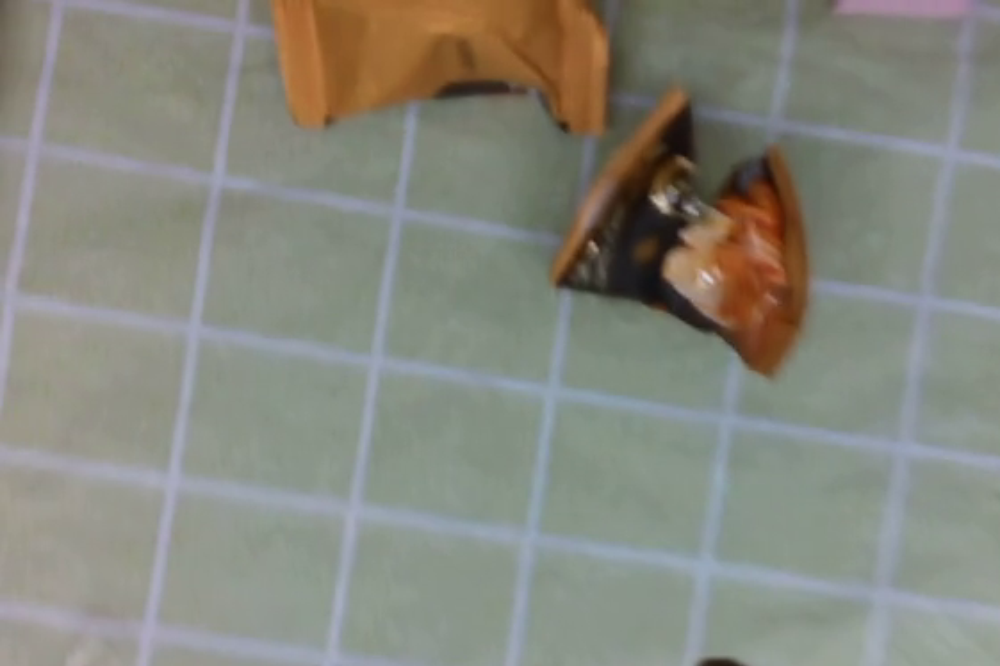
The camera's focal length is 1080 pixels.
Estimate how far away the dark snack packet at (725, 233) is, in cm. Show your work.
True span ≈ 6.0 cm
Edges: (598, 178), (809, 270)
Apparent span = √((809 − 598)² + (270 − 178)²) = 230 px
Depth = focal length × true span ÷ apparent span = 1080 × 6.0 ÷ 230 = 28.2 cm
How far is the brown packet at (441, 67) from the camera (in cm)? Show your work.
True span ≈ 8.6 cm
Edges: (280, 67), (608, 67)
Apparent span = 608 − 280 = 328 px
Depth = focal length × true span ÷ apparent span = 1080 × 8.6 ÷ 328 = 28.3 cm
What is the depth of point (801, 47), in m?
0.307
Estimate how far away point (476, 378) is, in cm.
30.1
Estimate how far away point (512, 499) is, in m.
0.301
